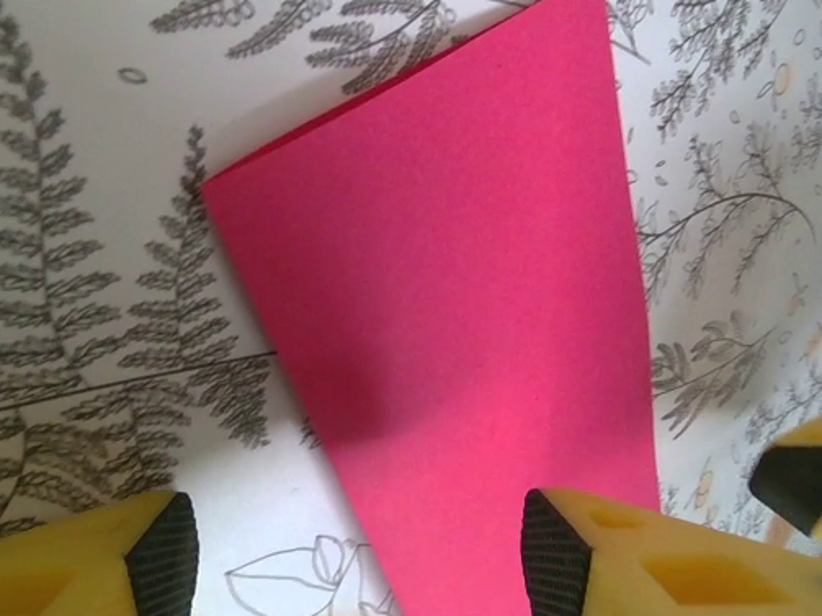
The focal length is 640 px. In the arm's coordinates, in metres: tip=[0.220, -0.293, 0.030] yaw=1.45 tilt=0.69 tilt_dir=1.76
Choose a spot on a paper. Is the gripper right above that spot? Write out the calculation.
Paper: pixel (430, 245)
Spot straight below the gripper: (297, 470)
Gap right in the image ≈ 0.028 m
Gap up in the image ≈ 0.035 m
Image right, in the arm's axes = (cos(yaw), sin(yaw)) = (cos(1.45), sin(1.45)) = (0.121, 0.993)
Image up, in the arm's axes = (-sin(yaw), cos(yaw)) = (-0.993, 0.121)
Move = gap right * image right + gap up * image up = 0.028 * (0.121, 0.993) + 0.035 * (-0.993, 0.121) = (-0.031, 0.032) m
Target = tip + move = (0.220, -0.293) + (-0.031, 0.032) = (0.189, -0.261) m
Length of the move = sqrt((-0.031)^2 + 0.032^2) = 0.045 m
Lined up (within 0.02 m)? 0.045 >= 0.02, so no
